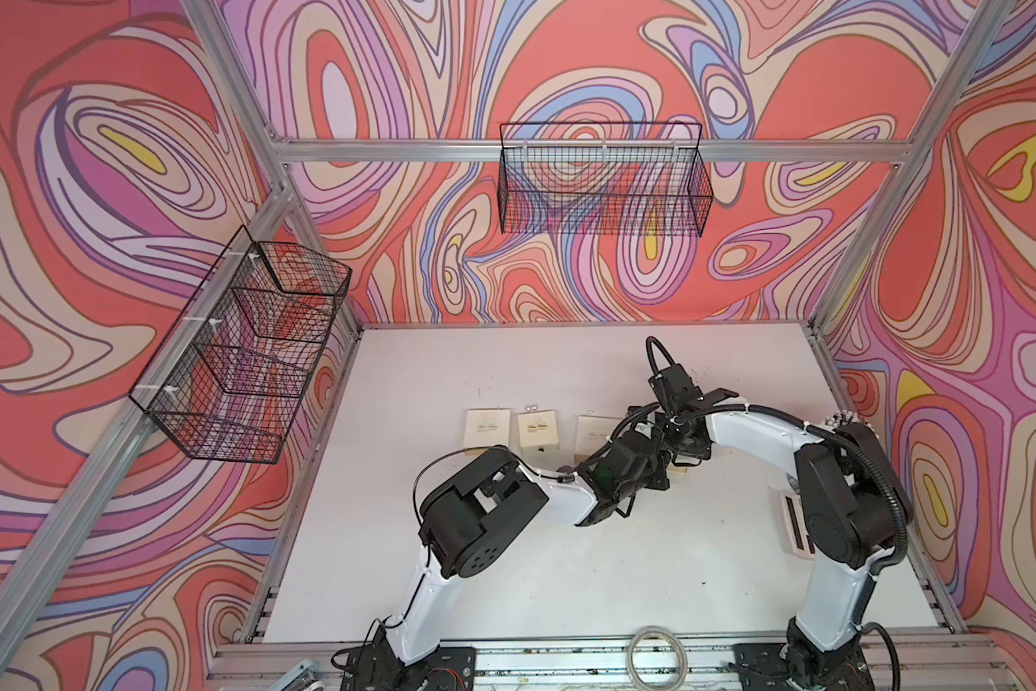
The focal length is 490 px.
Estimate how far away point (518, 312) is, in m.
1.239
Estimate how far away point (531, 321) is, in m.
1.261
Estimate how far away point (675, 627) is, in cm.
79.2
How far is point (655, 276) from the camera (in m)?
1.163
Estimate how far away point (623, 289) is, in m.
1.190
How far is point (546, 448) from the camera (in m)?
0.983
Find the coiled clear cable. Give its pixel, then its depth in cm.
(684, 658), 74.1 cm
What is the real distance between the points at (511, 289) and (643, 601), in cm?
73.9
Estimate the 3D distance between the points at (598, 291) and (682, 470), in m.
0.483
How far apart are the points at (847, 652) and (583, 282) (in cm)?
85.5
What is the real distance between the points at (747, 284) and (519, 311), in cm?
56.1
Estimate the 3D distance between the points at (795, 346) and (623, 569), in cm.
70.9
